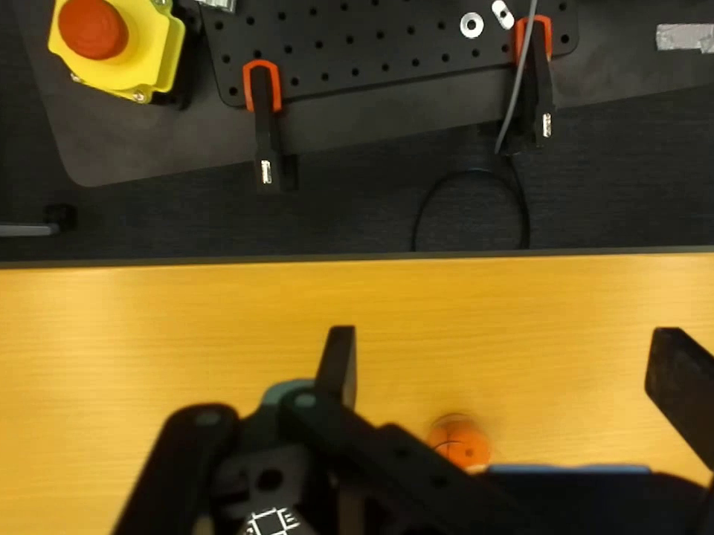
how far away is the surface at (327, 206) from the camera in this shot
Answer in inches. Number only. 53.6
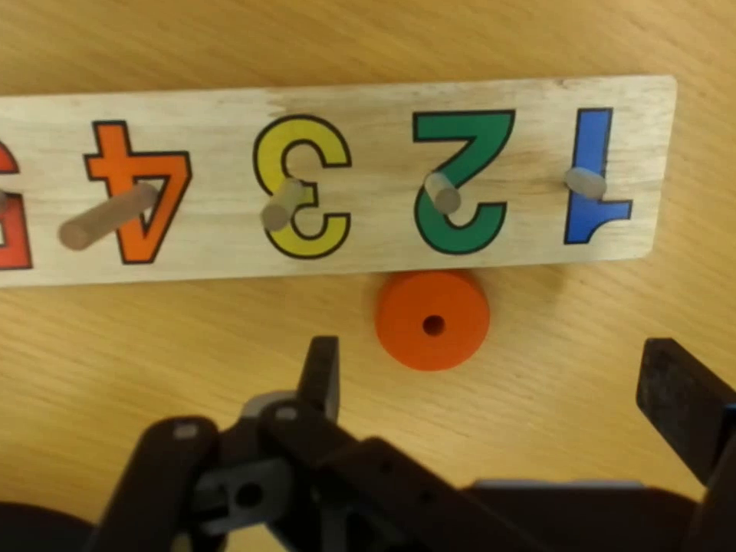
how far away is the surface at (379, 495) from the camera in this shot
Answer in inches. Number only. 3.3
